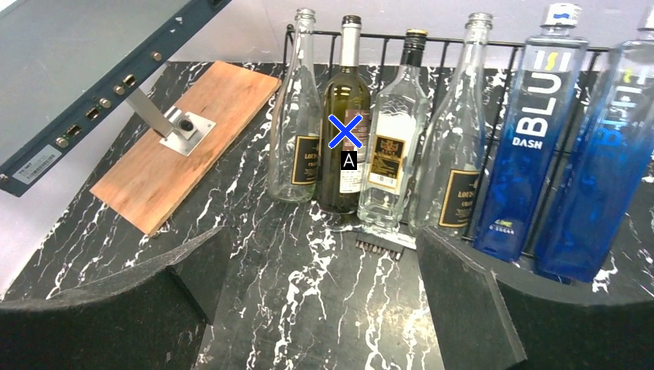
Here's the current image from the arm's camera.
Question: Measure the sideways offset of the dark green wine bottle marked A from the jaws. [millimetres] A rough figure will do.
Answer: right 31 millimetres

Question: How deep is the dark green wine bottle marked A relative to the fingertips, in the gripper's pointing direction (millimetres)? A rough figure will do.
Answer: ~297 millimetres

